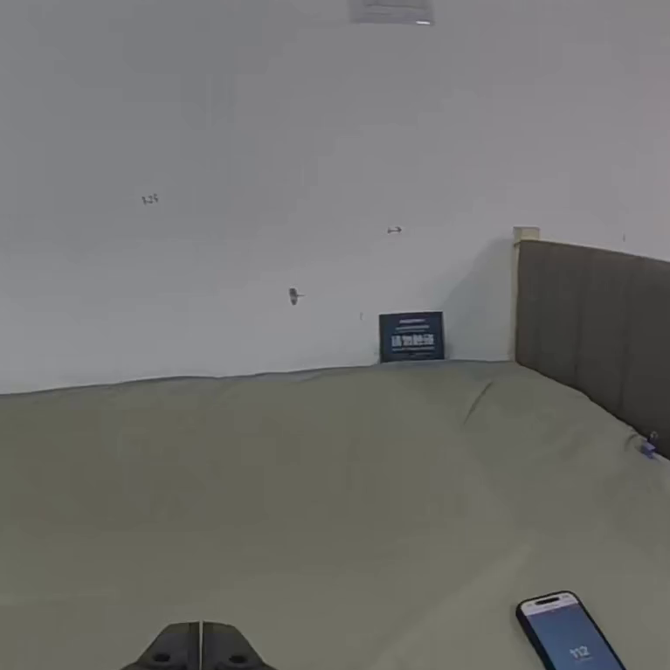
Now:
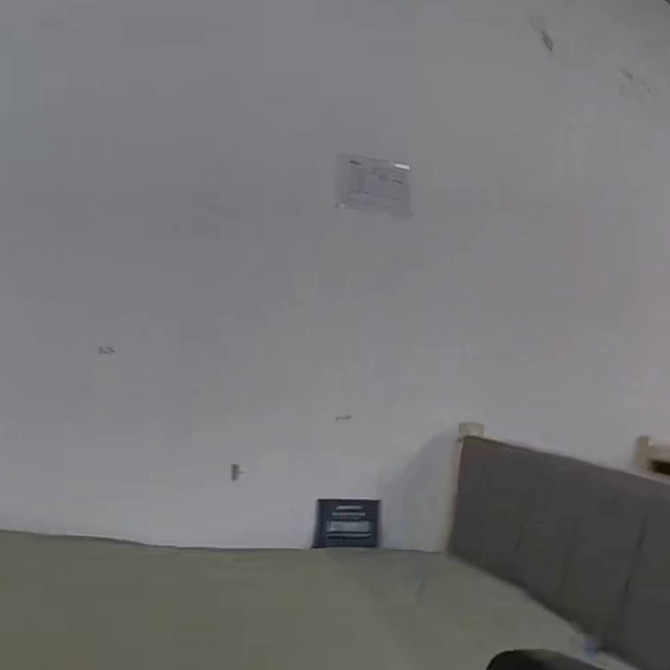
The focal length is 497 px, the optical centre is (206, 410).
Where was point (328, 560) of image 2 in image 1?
[394, 374]
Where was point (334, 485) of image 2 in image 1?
[394, 300]
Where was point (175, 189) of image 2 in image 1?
[184, 35]
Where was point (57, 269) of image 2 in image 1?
[85, 135]
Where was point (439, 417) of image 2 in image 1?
[493, 224]
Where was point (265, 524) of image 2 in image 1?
[330, 343]
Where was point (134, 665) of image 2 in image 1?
[199, 478]
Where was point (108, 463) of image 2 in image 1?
[169, 306]
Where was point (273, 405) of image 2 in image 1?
[321, 227]
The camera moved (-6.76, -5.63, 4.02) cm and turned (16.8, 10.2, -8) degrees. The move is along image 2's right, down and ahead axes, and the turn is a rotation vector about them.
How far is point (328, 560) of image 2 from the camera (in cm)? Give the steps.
Match in image 1: (394, 374)
Lens distortion: too large to triangulate
Estimated depth ~ 112.2 cm
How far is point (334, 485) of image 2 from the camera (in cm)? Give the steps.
Match in image 1: (394, 300)
Lens distortion: too large to triangulate
Estimated depth ~ 127.2 cm
